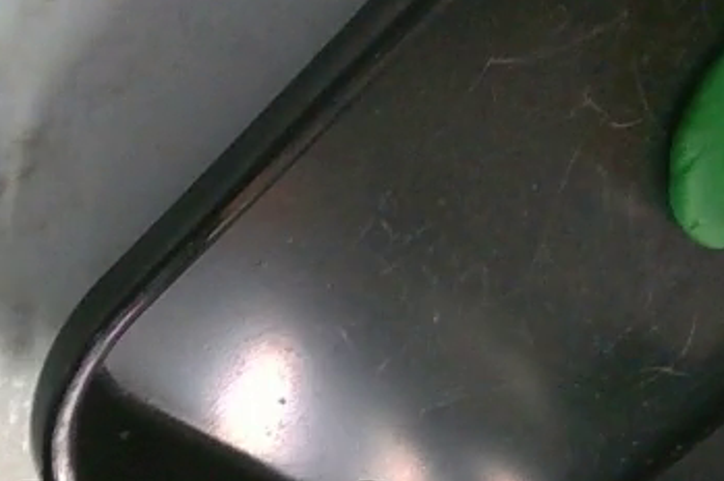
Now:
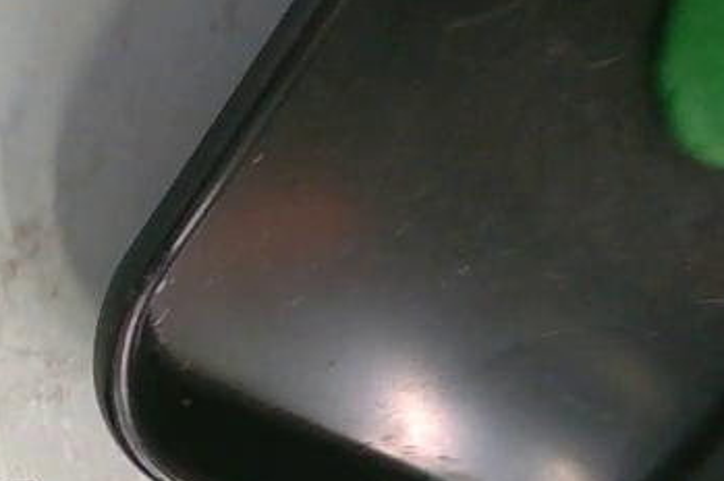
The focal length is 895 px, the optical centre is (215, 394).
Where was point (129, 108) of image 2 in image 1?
[184, 18]
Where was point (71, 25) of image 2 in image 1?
out of view
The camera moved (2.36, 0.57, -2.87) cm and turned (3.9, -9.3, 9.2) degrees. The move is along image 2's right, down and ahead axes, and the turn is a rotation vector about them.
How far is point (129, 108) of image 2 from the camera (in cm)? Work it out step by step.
In image 1: (184, 18)
Lens distortion: small
Without the rotation = (184, 18) rotated by (-3.9, 9.3, -9.2) degrees = (274, 85)
Disparity in x = 274 - 129 = 145 px
Pixels from centre = 274 - 215 = 59 px
Depth = (focal length × move right - pixels from centre × move ahead) / disparity = (895 × 2.36 - 59 × (-2.87)) / 145 = (2112.2 - (-169.33)) / 145 = 2281.53 / 145 = 15.7 cm
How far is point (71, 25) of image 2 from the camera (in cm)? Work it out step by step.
In image 1: out of view, so can't triangulate
Depth by eye ≈ 14.5 cm
